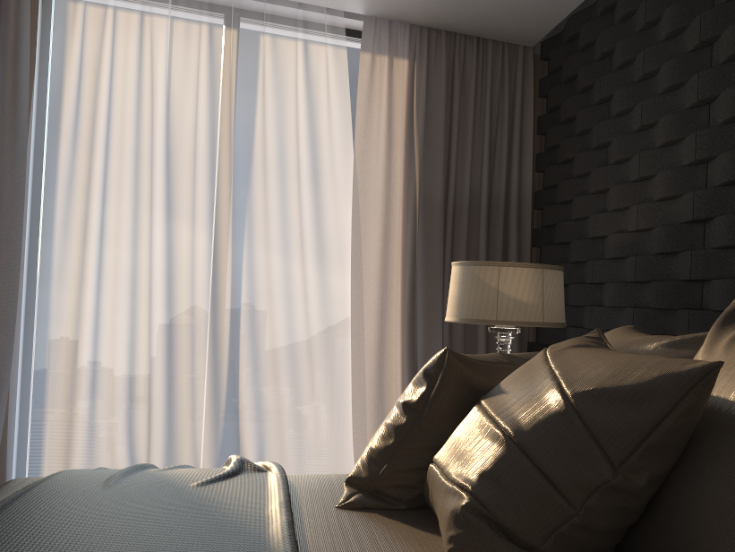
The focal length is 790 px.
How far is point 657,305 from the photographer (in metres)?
2.73

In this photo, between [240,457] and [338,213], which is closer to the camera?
[240,457]

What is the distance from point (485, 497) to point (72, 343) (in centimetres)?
276

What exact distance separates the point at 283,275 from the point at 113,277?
0.76 metres

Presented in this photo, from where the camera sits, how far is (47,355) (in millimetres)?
3571

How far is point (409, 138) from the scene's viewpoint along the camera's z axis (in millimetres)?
4020

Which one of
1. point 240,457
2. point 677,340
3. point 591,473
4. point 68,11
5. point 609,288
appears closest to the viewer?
point 591,473

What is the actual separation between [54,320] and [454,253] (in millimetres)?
1904

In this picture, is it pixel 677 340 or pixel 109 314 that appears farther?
pixel 109 314

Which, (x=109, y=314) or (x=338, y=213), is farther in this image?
(x=338, y=213)

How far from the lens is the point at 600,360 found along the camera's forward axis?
4.33 ft

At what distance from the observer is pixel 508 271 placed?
2781 millimetres

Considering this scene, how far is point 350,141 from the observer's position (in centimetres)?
400

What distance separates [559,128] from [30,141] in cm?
241

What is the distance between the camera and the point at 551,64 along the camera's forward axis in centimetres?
394

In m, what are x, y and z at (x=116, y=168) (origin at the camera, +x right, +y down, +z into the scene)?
(-1.11, -0.48, 3.65)

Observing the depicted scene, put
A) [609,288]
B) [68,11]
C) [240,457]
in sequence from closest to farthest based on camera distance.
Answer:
[240,457] → [609,288] → [68,11]

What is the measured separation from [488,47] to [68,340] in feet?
8.29

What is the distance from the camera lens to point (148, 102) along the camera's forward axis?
367cm

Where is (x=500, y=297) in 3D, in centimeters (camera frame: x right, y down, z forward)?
(48, 8, 277)

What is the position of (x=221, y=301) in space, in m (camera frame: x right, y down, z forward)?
(-0.67, 0.12, 3.75)

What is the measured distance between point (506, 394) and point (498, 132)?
3.01 metres

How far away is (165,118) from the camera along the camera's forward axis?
12.4 ft
